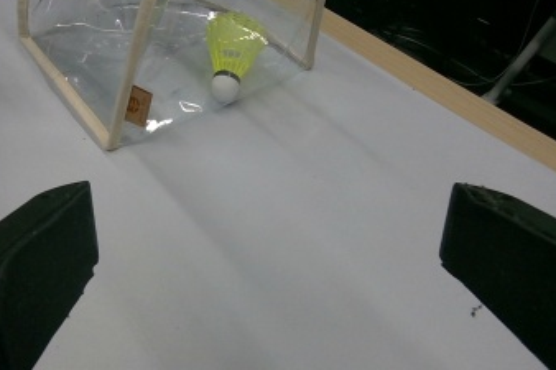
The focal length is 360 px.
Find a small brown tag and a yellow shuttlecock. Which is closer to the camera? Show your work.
Small brown tag: at (140, 96), depth ≈ 28.3 cm
Yellow shuttlecock: at (237, 41), depth ≈ 36.0 cm
Depths: 28.3 < 36.0
Answer: small brown tag
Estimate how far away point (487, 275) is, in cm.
7.8
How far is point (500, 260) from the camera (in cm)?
7.5
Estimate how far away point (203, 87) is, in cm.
36.9
